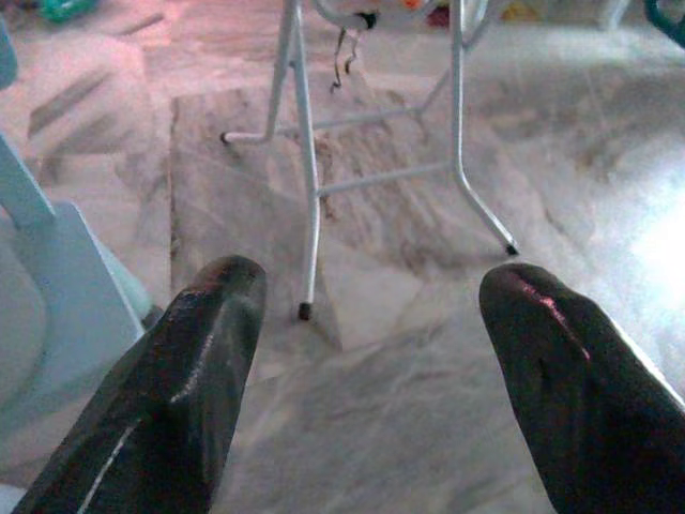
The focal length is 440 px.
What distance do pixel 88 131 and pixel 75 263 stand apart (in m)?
0.769

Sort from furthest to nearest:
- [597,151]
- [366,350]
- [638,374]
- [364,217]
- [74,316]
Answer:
[597,151], [364,217], [366,350], [74,316], [638,374]

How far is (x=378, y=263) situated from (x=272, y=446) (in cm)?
42.5

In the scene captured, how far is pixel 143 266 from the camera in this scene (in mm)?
904

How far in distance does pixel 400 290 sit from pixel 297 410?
0.321 m

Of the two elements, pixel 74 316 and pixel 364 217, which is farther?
pixel 364 217

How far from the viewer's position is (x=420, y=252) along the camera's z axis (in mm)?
977

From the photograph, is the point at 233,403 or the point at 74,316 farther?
the point at 74,316

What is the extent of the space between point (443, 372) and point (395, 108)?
804 mm

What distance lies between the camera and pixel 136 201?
1011mm

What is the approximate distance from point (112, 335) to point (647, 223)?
1.213 metres

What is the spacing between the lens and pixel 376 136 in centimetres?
122.0

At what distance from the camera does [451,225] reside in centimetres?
103.3

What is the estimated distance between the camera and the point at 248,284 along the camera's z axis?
8.6 centimetres

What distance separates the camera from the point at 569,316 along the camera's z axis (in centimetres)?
7.1

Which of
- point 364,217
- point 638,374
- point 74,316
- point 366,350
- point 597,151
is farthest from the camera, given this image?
point 597,151

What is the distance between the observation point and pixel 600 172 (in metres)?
1.209

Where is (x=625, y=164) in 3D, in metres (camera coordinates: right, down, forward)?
(0.809, -0.268, 1.243)

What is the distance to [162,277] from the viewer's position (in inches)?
35.03

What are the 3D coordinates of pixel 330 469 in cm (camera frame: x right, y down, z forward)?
(-2.6, 34.7, 70.4)

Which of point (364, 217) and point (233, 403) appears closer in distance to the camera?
point (233, 403)

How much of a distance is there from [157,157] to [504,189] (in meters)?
0.904

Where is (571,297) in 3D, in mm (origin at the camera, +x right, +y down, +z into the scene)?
(40, 7, 76)
